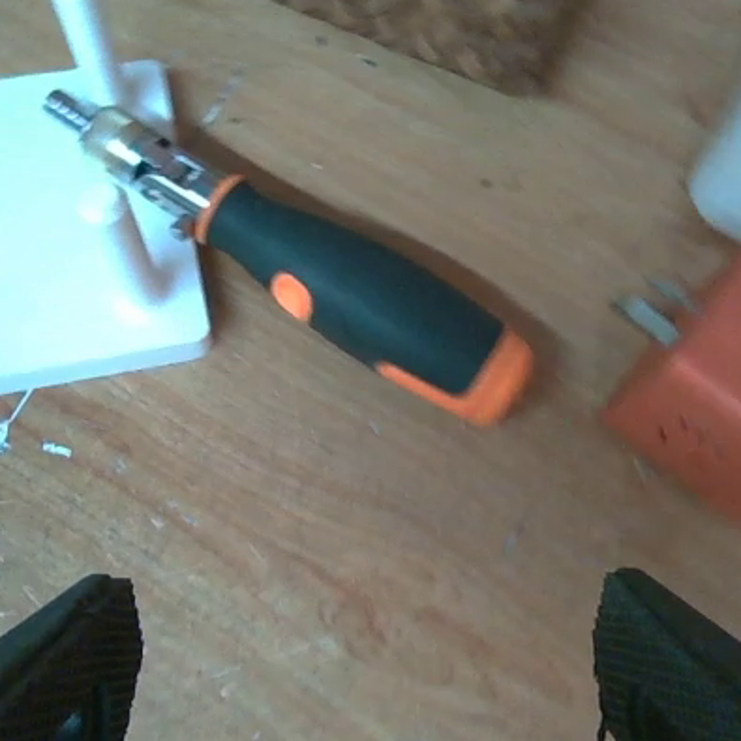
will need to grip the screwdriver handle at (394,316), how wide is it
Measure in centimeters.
3.5 cm
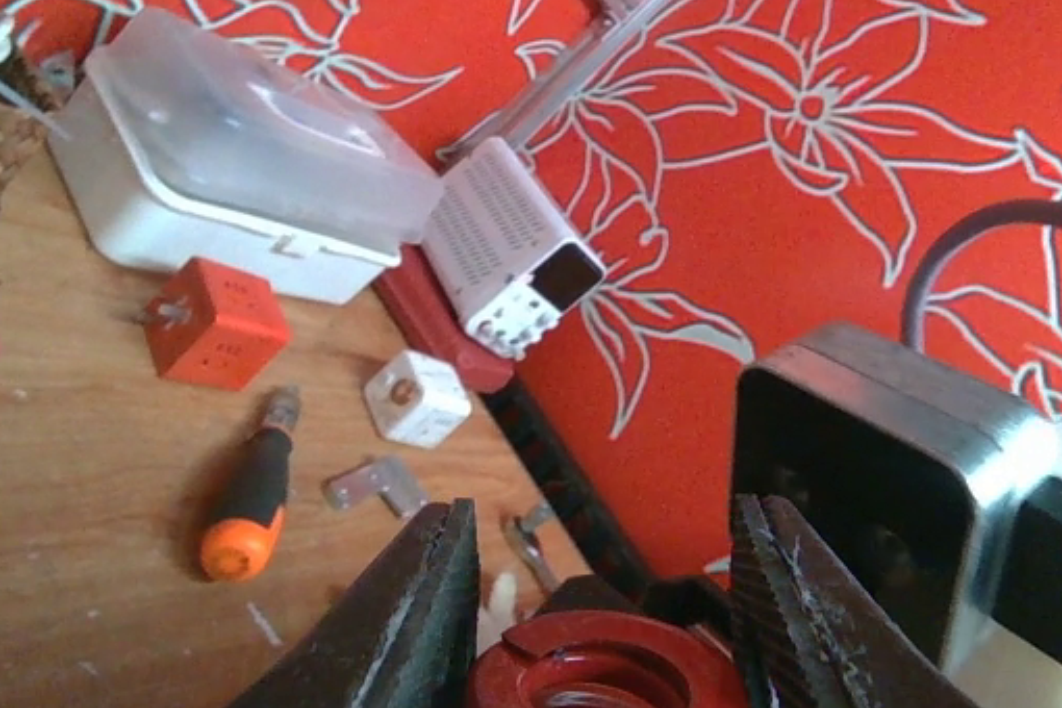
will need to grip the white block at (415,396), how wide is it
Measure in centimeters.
8.0 cm
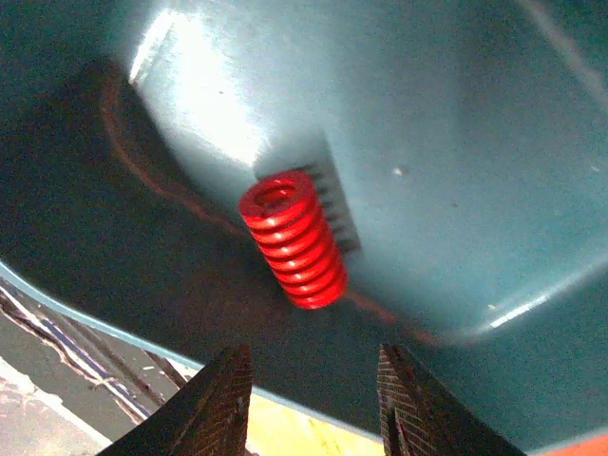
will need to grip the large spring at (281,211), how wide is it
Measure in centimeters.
2.7 cm
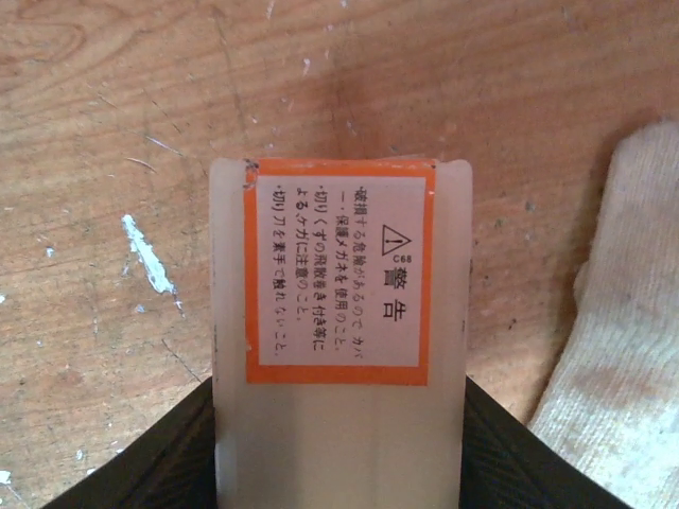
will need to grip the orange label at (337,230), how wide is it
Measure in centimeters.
3.3 cm
